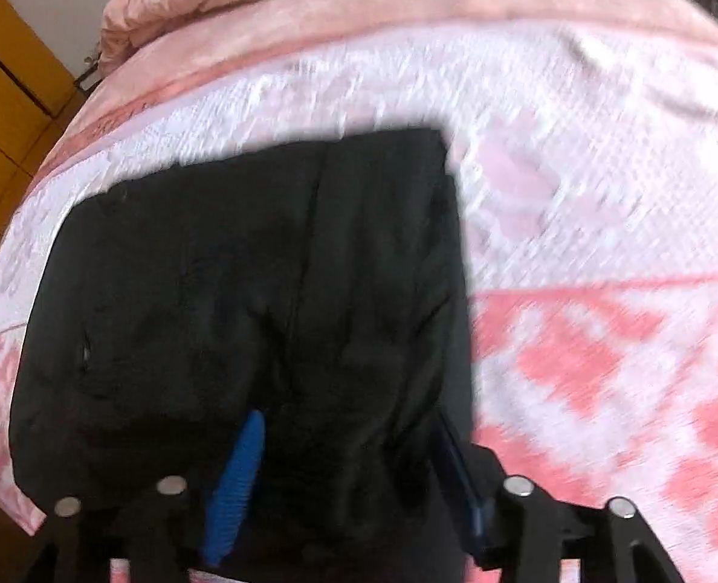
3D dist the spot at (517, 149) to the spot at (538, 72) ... 128 mm
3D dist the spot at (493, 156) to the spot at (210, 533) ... 285 mm
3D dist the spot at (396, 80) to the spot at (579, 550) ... 386 mm
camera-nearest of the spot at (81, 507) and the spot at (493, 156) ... The spot at (81, 507)
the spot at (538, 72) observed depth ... 291 mm
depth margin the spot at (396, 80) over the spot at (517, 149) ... 76 mm
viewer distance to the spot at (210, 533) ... 59 mm
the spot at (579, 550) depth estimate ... 60 mm
